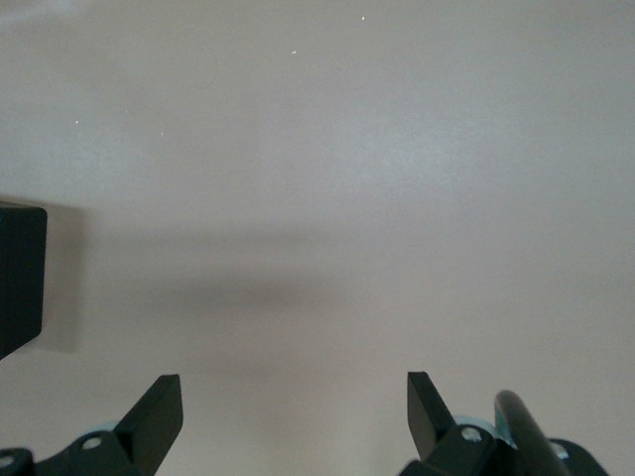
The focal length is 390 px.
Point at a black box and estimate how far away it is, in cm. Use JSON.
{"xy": [23, 223], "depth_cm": 56.7}
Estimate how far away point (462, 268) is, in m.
0.608
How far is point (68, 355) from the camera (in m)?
0.661
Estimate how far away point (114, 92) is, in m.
0.596
